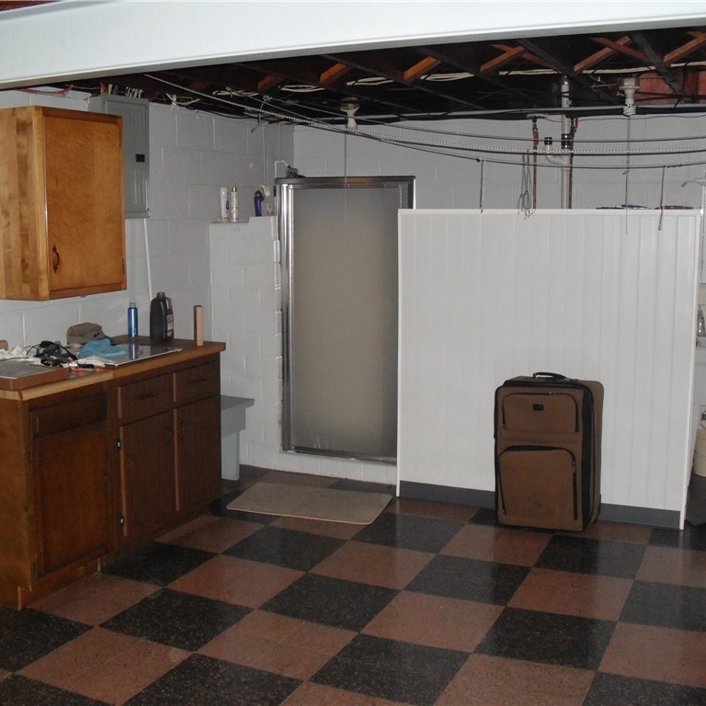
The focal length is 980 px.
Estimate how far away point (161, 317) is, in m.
5.21
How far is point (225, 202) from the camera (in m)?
5.96
